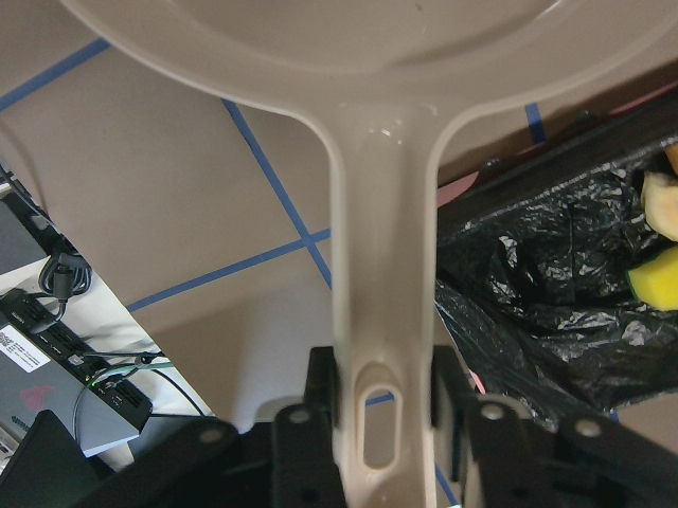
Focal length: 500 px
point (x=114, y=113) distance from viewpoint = 45.1 cm
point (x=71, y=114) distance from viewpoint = 45.5 cm
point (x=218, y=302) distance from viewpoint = 56.0 cm
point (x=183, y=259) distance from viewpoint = 53.0 cm
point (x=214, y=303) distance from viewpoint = 56.1 cm
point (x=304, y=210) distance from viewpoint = 49.1 cm
